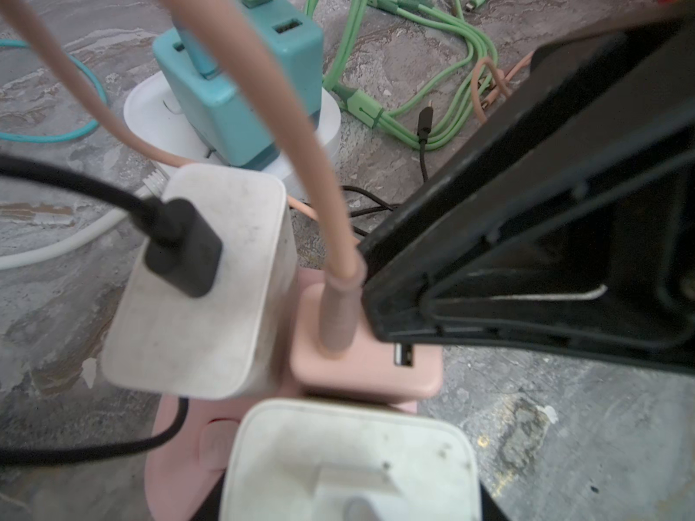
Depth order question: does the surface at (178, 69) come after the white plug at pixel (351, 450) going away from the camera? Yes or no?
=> yes
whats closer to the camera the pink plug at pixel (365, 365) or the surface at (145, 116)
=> the pink plug at pixel (365, 365)
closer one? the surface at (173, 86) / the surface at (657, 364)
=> the surface at (657, 364)
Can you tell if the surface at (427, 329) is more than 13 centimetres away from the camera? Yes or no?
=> no
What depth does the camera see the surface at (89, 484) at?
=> approximately 12.0 centimetres
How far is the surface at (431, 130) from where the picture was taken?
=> approximately 20.5 centimetres
